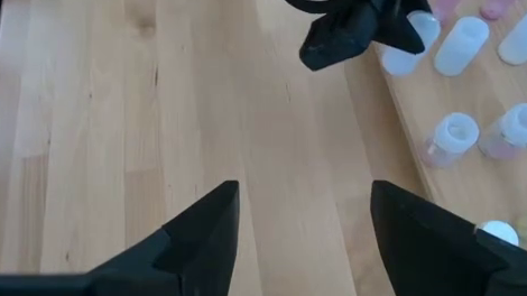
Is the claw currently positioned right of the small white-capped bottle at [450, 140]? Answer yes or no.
No.
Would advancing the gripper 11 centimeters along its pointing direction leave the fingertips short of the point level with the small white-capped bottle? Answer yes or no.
Yes.
